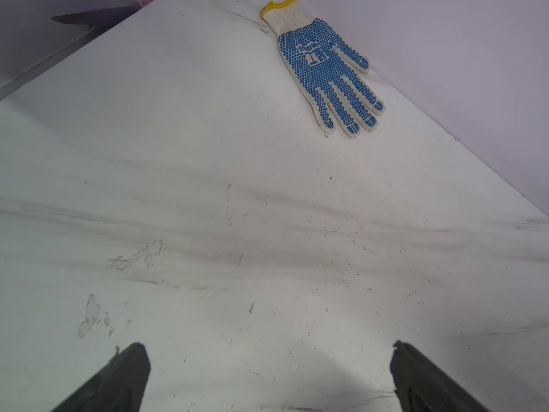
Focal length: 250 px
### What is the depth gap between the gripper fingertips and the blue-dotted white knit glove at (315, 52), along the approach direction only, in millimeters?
Roughly 365 mm ahead of the tips.

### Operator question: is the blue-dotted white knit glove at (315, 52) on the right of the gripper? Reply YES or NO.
YES

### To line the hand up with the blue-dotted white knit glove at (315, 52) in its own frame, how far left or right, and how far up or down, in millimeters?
It's 61 mm right and 125 mm up.

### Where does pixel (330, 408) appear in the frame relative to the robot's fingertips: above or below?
In the frame, pixel (330, 408) is below the robot's fingertips.

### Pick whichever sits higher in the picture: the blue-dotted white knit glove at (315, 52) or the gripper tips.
In the picture, the blue-dotted white knit glove at (315, 52) appears higher than the gripper tips.

